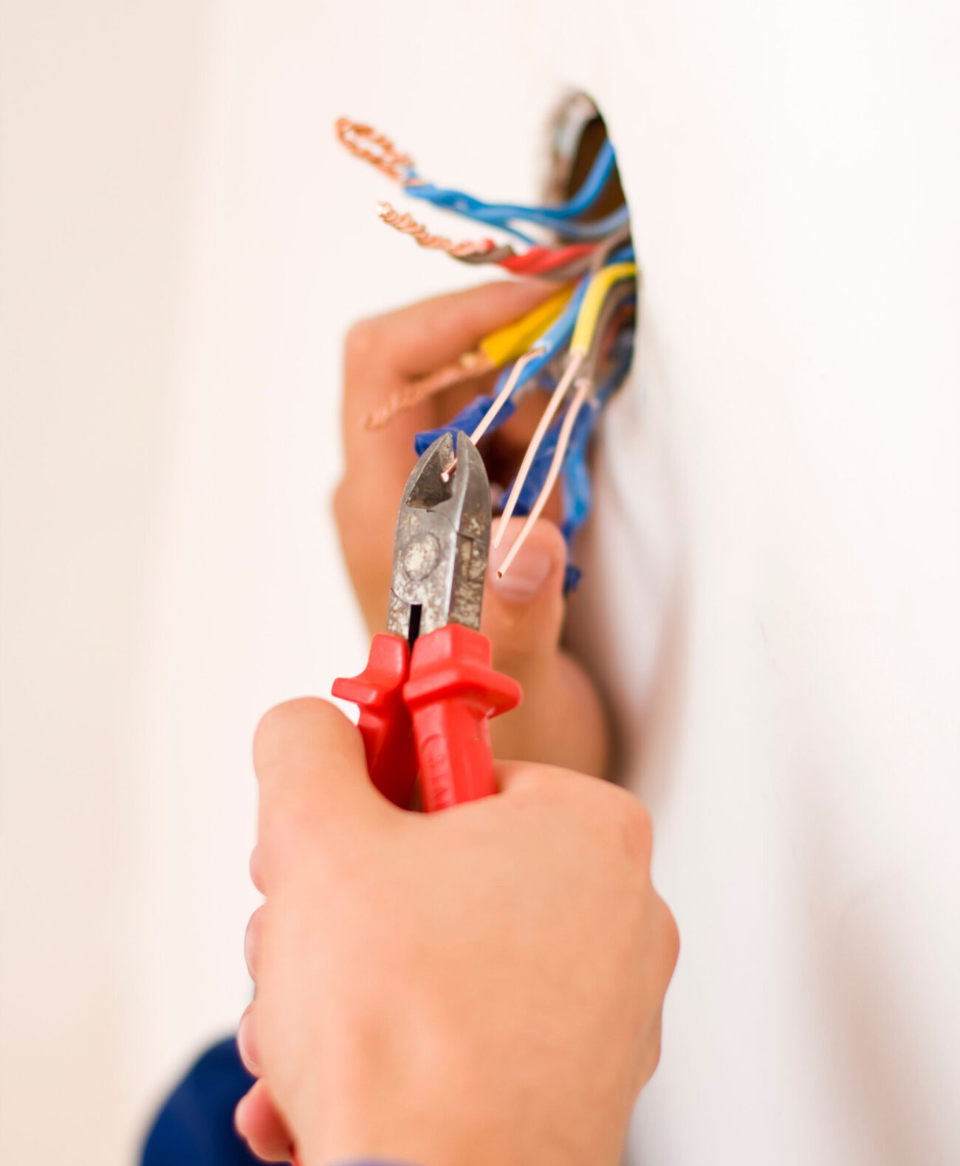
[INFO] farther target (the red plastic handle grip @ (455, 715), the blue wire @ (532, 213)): blue wire
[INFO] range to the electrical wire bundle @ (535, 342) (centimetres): 42.4
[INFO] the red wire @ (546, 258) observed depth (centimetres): 41.9
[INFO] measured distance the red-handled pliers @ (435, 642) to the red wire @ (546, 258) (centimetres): 15.7
